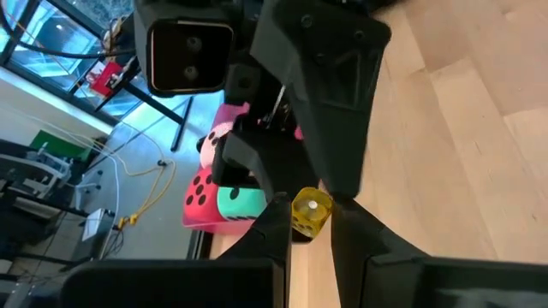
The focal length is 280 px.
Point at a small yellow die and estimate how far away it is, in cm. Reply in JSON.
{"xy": [310, 212], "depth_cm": 11.3}
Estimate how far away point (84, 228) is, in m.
3.14
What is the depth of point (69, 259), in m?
2.89
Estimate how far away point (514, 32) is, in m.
0.31
